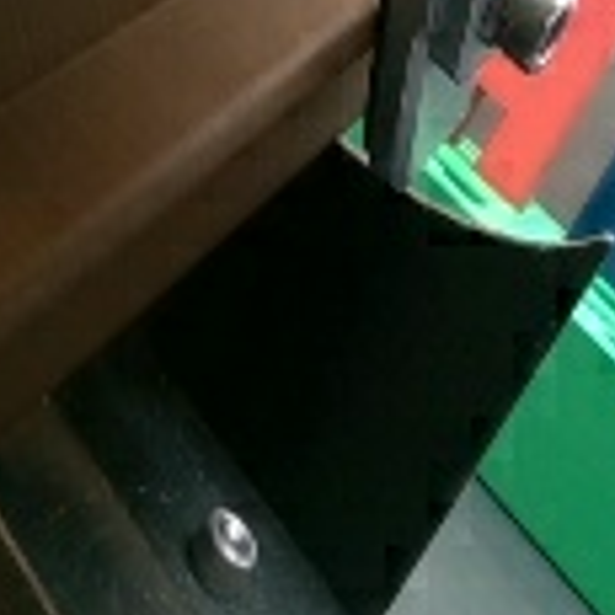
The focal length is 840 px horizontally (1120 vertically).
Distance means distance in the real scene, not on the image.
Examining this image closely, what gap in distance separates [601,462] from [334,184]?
0.482ft

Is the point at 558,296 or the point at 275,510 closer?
the point at 558,296

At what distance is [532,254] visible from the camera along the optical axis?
14.2cm

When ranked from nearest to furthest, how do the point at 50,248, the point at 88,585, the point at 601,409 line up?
the point at 50,248 → the point at 88,585 → the point at 601,409

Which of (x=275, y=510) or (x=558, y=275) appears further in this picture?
(x=275, y=510)

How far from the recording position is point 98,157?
9.7 centimetres

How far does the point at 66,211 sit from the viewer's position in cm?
9.2

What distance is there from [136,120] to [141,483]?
0.058 m

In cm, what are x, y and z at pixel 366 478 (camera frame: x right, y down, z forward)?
(1.0, 2.3, 15.6)

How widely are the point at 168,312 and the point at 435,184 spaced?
13.5cm

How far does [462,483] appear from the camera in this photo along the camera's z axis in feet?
0.496

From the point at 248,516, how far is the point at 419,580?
6.5 cm

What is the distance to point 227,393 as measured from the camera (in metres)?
0.167

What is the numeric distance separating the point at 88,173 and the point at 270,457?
78mm

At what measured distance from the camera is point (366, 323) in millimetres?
154

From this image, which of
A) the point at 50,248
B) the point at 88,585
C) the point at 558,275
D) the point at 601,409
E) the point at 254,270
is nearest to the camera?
the point at 50,248

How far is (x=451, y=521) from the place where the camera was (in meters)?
0.243

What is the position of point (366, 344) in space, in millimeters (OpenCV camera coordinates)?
(10, 5, 155)

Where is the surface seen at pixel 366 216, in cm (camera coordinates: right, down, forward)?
(1.0, -1.3, 15.3)

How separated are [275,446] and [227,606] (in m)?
0.031

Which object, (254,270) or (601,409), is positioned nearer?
(254,270)

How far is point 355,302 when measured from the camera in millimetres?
155

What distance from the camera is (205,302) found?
16.7 cm
